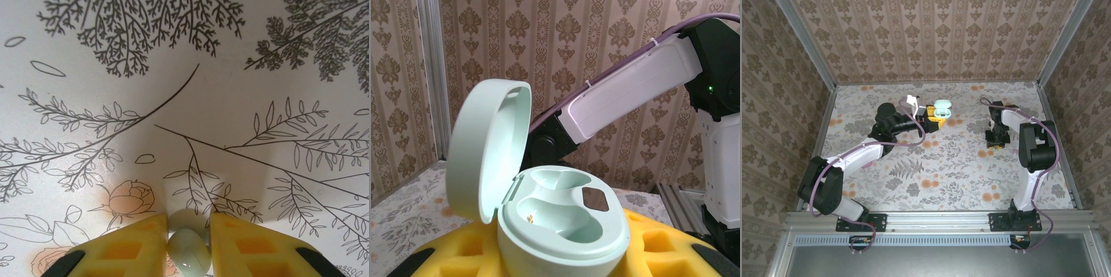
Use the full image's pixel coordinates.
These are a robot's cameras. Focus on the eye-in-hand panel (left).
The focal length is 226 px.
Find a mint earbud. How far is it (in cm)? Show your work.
Position in the image: (188, 254)
Edges: (174, 264), (204, 243)
Size in pixels = sqrt((204 - 174)**2 + (264 - 243)**2) = 37 px
Actual size ~ 1.4 cm
Depth = focal length * actual size / size in pixels = 226 * 1.4 / 37 = 8.6 cm
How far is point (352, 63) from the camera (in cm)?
6.3
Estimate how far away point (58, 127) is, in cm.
7.1
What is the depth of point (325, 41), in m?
0.06
